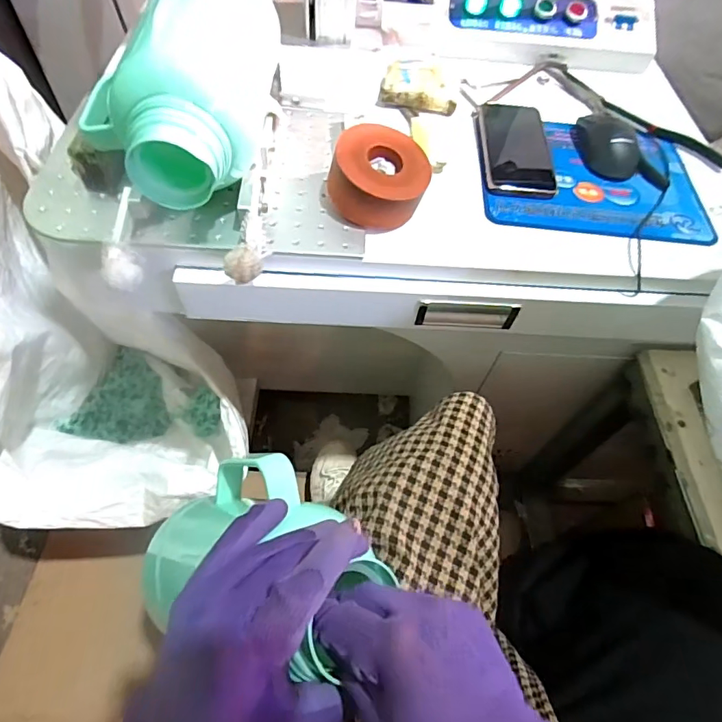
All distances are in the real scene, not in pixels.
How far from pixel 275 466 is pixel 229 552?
0.07m

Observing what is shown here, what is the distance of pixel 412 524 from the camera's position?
0.41m

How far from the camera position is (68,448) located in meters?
0.84

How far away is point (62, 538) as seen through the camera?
2.698 ft

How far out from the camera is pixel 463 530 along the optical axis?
0.41m

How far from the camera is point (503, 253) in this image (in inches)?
19.66

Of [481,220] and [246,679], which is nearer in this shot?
[246,679]

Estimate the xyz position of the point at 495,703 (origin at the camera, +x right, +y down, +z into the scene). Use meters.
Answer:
(0.062, 0.157, 0.218)

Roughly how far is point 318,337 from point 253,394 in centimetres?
19.6

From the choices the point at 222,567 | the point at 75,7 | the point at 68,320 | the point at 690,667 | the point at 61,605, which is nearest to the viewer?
the point at 222,567

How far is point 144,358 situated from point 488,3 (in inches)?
34.89

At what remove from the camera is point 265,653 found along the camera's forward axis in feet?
0.77

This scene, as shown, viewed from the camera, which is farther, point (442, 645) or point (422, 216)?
point (422, 216)

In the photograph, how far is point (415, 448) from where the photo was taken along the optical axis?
17.94 inches

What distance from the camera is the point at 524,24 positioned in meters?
0.69

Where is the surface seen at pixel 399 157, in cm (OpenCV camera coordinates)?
(3.9, -20.6, 48.2)

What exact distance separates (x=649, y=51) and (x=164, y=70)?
0.68 m

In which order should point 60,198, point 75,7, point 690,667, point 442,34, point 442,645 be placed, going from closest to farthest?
point 442,645, point 690,667, point 60,198, point 442,34, point 75,7

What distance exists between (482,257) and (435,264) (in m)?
0.05

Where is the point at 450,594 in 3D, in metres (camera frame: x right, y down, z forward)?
(0.072, 0.188, 0.384)

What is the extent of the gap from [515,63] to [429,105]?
0.630 ft

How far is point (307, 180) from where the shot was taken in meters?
0.53

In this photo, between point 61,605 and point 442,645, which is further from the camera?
point 61,605
